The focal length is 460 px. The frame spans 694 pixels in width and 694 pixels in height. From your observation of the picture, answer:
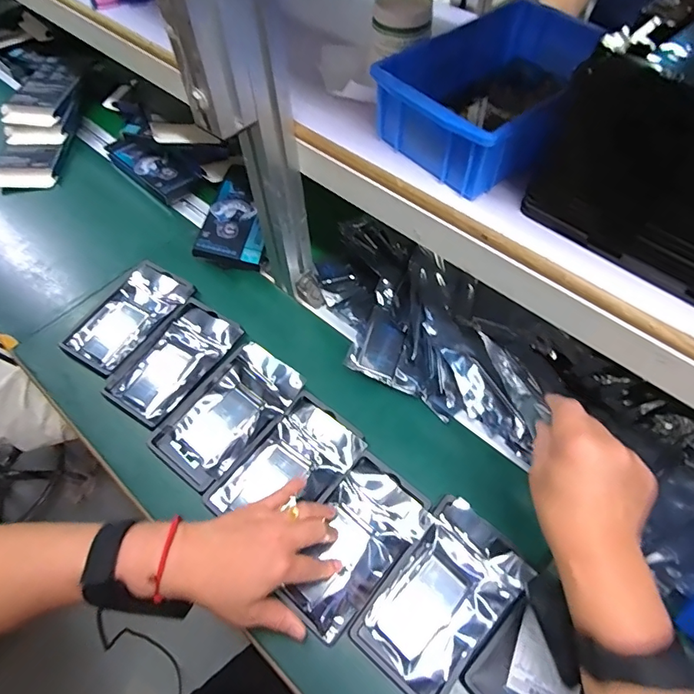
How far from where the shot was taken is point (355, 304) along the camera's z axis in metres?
0.595

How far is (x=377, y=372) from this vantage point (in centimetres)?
53.1

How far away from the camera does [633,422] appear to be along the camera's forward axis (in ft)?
1.569

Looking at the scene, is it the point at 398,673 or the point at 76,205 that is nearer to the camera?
the point at 398,673

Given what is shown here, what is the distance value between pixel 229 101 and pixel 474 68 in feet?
0.797

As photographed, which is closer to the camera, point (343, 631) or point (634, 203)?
point (634, 203)

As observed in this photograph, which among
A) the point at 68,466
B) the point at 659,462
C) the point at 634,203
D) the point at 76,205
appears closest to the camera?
the point at 634,203

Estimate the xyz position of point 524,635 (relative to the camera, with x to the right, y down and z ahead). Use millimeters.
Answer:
(157, 255, 409)

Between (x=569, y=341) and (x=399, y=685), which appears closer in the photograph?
(x=399, y=685)

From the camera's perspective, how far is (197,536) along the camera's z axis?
37.6 cm

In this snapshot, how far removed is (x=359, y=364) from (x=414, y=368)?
0.211 feet

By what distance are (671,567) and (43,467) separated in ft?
4.084

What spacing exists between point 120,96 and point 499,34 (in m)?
0.656

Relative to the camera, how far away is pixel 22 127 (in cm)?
78.1

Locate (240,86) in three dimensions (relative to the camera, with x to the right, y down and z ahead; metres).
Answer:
(-0.088, -0.214, 0.380)

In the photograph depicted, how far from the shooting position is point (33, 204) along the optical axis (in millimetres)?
723

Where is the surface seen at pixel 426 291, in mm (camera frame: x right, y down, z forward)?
(96, -67, 558)

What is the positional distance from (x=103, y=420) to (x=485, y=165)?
0.476 metres

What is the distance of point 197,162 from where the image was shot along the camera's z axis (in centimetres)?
72.2

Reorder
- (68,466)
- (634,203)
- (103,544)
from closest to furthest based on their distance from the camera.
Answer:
(634,203) → (103,544) → (68,466)

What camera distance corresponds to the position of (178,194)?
2.351 ft

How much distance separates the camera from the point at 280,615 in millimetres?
385

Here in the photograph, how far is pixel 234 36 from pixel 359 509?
16.91 inches
